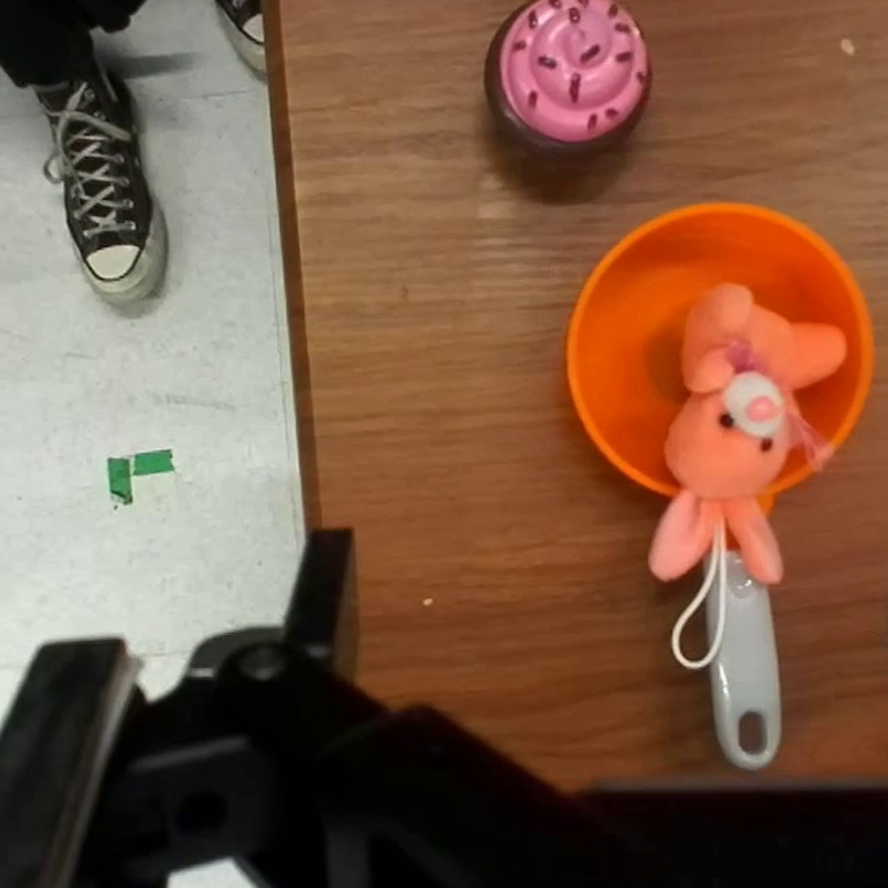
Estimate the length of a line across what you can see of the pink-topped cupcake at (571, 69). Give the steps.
Real size ~ 4.7 cm
Endpoints: (491, 92), (647, 49)
Apparent size = sqrt((647 - 491)**2 + (92 - 49)**2) = 162 px
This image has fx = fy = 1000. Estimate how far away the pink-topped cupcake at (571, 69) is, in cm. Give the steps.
Depth = focal length * real size / apparent size = 1000 * 4.7 / 162 = 29.0 cm
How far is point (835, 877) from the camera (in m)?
0.08
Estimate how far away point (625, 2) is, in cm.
33.2
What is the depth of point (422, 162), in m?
0.33
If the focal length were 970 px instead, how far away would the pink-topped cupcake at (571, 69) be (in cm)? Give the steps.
Depth = focal length * real size / apparent size = 970 * 4.7 / 162 = 28.1 cm
